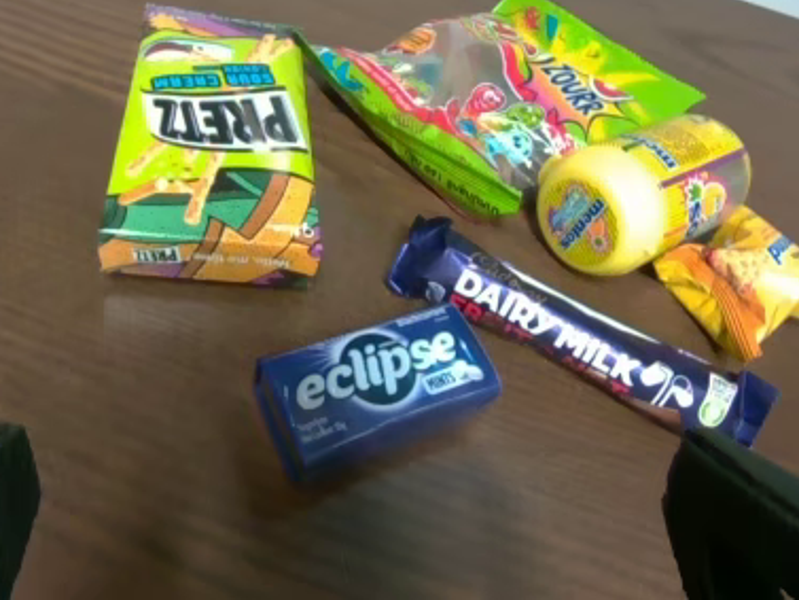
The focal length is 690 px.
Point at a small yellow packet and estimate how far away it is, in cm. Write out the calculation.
Location: (749, 283)
Edges: (717, 232), (776, 327)
Size in the image = sqrt((776 - 717)^2 + (327 - 232)^2) = 112 px
Real size: about 4.5 cm
Distance = focal length * real size / size in the image = 690 * 4.5 / 112 = 27.7 cm
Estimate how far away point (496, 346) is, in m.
0.273
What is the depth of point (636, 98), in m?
0.354
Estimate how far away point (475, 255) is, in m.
0.270
